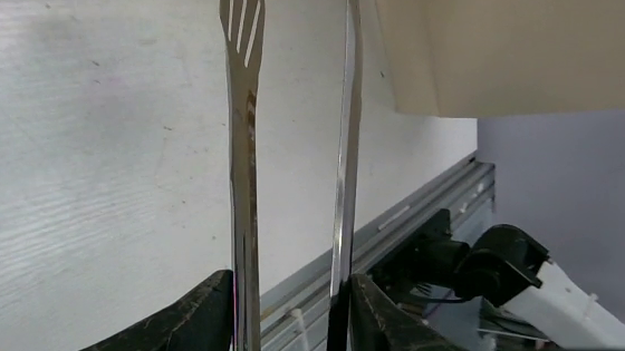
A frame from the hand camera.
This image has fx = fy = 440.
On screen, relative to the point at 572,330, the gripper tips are higher.
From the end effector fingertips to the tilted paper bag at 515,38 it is 29.8 centimeters.
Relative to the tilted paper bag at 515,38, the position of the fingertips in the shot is lower.
